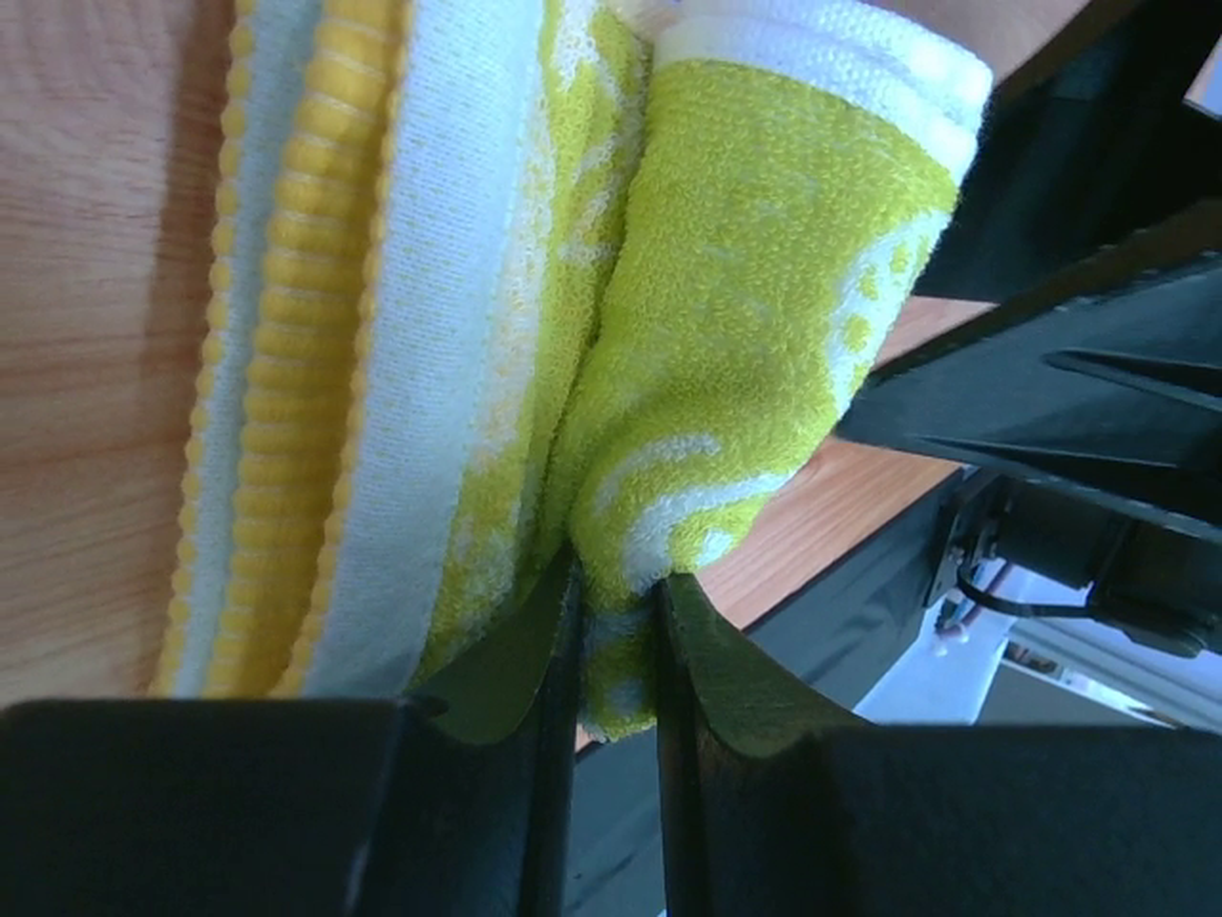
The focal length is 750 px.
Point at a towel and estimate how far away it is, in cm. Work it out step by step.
Position in the image: (566, 268)
Edges: (209, 311), (853, 388)
Apparent span = √((853 - 209)² + (388 - 311)²) = 649 px
Physical span ≈ 9.2 cm
Depth = focal length × physical span / apparent span = 750 × 9.2 / 649 = 10.6 cm
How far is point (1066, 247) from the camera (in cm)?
18.0
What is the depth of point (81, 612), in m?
0.10
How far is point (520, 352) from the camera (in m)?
0.11
